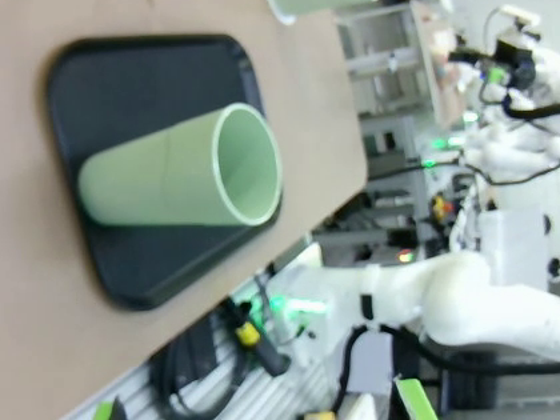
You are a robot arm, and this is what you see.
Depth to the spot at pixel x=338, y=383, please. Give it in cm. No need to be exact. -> about 118 centimetres
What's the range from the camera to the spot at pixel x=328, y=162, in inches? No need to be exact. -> about 34 inches
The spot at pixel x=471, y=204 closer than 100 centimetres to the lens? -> nope
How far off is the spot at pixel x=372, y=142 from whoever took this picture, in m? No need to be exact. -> about 2.54 metres
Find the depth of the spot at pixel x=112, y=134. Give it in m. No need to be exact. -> about 0.43 metres
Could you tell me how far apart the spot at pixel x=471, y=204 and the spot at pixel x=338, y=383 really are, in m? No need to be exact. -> about 1.73 metres
